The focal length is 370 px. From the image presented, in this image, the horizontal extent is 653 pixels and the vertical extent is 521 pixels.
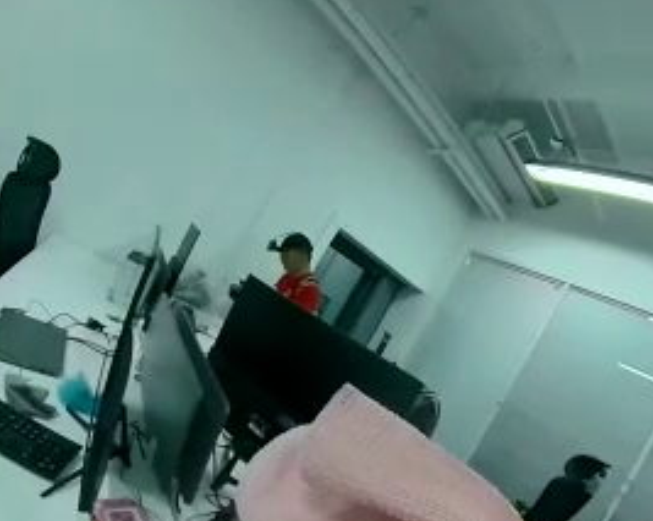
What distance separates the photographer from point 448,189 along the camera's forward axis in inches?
140.74

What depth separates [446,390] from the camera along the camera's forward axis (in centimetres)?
291.0

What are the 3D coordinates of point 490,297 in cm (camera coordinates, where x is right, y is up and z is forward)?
(139.8, -27.2, 306.7)

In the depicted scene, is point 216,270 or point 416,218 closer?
point 216,270

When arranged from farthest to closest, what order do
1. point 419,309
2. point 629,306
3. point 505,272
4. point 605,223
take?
point 419,309, point 505,272, point 605,223, point 629,306

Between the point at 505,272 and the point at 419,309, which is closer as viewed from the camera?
the point at 505,272

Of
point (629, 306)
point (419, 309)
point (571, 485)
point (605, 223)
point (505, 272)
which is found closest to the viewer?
point (571, 485)

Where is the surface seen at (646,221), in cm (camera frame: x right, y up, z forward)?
(238.7, 50.7, 225.3)

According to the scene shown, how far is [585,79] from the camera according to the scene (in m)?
2.206

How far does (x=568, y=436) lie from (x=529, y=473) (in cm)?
39.9

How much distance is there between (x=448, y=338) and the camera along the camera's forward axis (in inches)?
125.12

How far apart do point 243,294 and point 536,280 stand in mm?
2542

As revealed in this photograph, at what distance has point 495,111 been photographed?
324.0 cm

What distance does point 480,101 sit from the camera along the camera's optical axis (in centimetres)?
327.5

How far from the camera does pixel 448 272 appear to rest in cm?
362.0

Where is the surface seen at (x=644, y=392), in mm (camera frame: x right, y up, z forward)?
(1962, -741, 1634)

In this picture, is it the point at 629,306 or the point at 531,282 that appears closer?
the point at 629,306

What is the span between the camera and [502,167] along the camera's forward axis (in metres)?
3.133

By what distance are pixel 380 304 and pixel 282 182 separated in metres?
1.594

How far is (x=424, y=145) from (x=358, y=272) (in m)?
1.362

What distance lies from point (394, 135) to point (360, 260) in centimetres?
119.3

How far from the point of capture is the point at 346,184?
125.14 inches

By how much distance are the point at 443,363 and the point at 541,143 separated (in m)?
2.223
